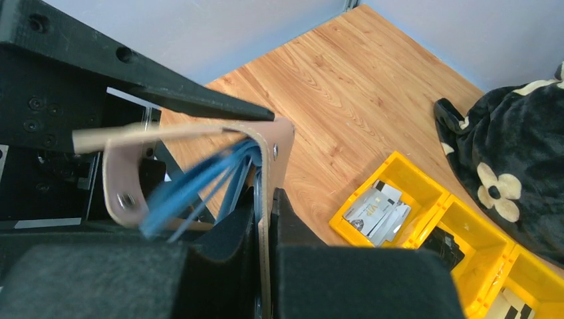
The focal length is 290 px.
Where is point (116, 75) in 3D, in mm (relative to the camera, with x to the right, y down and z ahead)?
(-75, -38, 131)

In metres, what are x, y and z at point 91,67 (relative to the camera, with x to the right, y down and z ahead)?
(-0.083, -0.040, 0.125)

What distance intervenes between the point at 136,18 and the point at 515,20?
752mm

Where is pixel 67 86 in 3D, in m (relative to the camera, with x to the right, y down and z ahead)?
(-0.099, -0.033, 0.132)

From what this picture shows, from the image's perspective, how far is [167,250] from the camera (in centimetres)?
3.3

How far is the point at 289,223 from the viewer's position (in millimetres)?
94

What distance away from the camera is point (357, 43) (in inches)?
30.33

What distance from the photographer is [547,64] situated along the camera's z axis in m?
0.591

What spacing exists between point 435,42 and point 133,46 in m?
0.725

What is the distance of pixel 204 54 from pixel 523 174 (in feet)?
2.164

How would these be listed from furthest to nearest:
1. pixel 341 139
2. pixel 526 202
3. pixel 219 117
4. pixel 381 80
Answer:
1. pixel 381 80
2. pixel 341 139
3. pixel 526 202
4. pixel 219 117

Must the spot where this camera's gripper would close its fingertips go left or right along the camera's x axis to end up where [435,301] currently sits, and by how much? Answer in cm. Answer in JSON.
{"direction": "right", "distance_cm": 2.2}

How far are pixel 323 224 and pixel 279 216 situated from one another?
1.506ft

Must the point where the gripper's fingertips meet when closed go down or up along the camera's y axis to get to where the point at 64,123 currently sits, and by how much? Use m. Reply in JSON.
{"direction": "up", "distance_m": 0.036}

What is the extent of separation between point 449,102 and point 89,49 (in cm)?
73.2

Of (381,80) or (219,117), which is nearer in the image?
(219,117)

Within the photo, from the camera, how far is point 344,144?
2.044 ft

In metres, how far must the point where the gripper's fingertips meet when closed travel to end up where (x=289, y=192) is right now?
0.422

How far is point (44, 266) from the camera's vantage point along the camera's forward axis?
3.2cm

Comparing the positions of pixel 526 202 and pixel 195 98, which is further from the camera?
pixel 526 202

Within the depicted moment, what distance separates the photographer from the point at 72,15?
440 millimetres

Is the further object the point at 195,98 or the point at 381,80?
the point at 381,80

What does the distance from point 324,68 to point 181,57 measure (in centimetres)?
34.3

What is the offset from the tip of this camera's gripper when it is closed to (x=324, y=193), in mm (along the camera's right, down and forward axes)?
(95, 50, 421)

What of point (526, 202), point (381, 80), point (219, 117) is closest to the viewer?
point (219, 117)

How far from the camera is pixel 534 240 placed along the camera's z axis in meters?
0.497

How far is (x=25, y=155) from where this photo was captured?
0.429 feet
